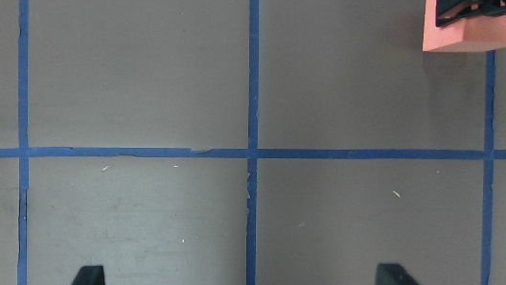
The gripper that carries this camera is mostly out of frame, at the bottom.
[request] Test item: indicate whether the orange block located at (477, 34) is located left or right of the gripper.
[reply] right
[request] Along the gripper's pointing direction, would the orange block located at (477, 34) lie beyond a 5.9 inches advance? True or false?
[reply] true
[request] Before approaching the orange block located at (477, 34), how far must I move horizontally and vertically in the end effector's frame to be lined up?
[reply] right 8.5 inches, then up 4.1 inches
